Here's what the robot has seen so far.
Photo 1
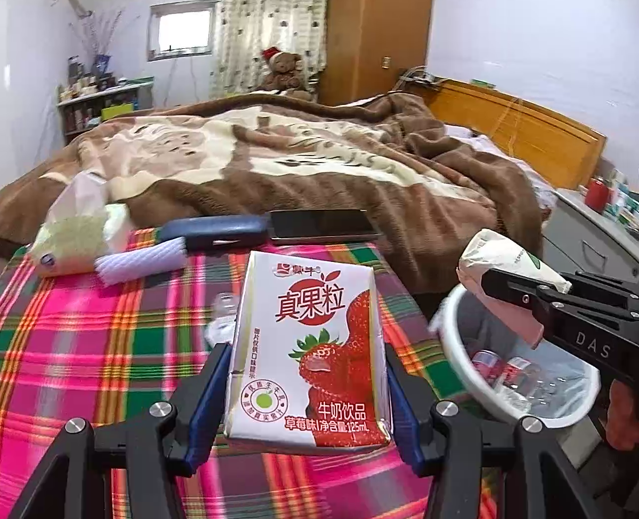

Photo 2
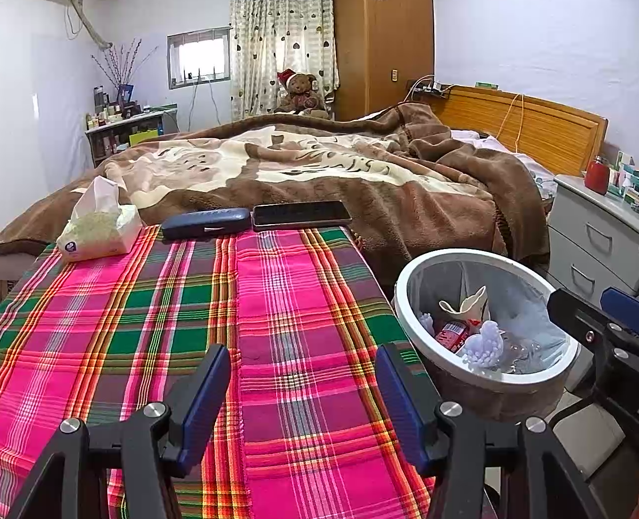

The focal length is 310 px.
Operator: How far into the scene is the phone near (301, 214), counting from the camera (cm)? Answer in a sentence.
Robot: The camera is separated from the phone near (301, 214) by 49.4 centimetres.
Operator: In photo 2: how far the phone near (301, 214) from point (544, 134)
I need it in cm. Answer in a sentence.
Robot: The Euclidean distance from the phone near (301, 214) to point (544, 134) measures 122.3 centimetres.
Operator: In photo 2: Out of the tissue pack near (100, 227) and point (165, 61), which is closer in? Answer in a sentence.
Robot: Checking the tissue pack near (100, 227) against point (165, 61), the one with less depth is the tissue pack near (100, 227).
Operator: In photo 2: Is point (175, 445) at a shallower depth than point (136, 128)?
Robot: Yes
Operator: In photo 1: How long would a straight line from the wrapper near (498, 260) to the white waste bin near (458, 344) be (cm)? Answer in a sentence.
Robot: Going straight from the wrapper near (498, 260) to the white waste bin near (458, 344) covers 13.4 centimetres.
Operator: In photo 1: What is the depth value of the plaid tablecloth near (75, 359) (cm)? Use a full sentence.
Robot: The camera's distance to the plaid tablecloth near (75, 359) comes out to 21.4 centimetres.
